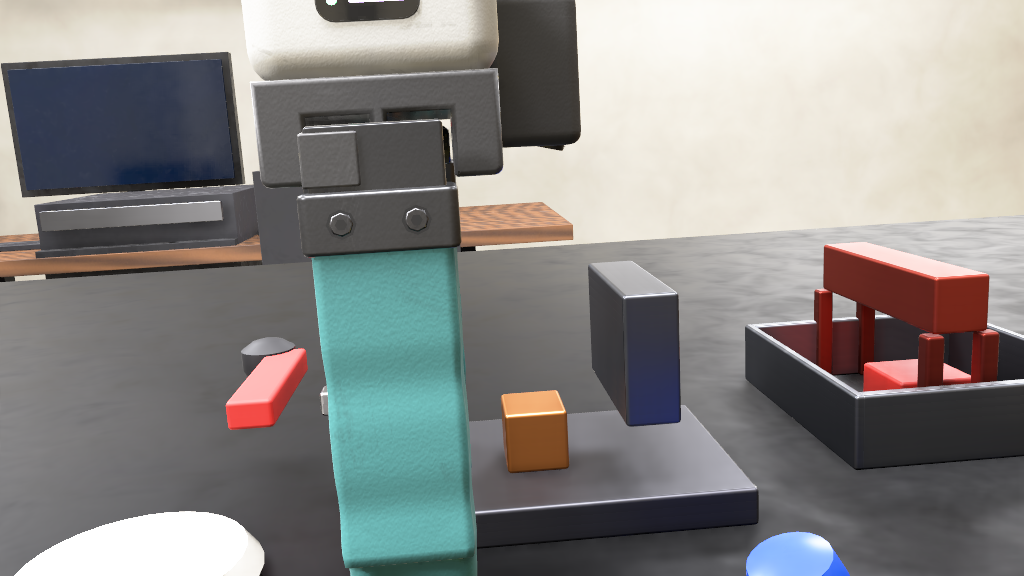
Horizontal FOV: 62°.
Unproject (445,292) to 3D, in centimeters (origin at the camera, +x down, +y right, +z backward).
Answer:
(0.1, -1.2, -15.0)

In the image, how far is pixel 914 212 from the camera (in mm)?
5177

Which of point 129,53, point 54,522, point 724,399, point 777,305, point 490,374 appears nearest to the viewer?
point 54,522

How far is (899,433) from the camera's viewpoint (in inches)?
16.87

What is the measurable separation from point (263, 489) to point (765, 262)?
772 mm

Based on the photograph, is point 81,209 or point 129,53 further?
point 129,53

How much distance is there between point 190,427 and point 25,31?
4984 mm

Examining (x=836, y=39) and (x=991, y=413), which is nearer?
(x=991, y=413)

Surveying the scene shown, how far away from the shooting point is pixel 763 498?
406 millimetres

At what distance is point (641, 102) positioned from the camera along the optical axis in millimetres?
4938

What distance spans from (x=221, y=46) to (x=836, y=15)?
3.533 m

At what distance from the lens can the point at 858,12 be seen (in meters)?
4.936

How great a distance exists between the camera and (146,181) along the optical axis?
311.4cm

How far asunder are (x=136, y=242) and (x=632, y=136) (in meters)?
3.096

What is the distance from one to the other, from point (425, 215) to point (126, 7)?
5.197 metres

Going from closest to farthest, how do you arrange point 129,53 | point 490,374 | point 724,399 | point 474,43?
1. point 474,43
2. point 724,399
3. point 490,374
4. point 129,53

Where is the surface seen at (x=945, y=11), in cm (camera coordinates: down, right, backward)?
(-162.8, 255.3, -497.1)

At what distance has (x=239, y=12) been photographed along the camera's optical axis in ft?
15.388

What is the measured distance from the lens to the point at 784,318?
76.3 cm

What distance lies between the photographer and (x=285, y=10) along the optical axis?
0.154m

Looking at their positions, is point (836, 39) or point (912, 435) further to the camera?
point (836, 39)

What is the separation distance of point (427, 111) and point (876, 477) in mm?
350

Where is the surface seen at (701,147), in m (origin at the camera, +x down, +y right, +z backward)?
(-0.834, 1.125, -5.011)
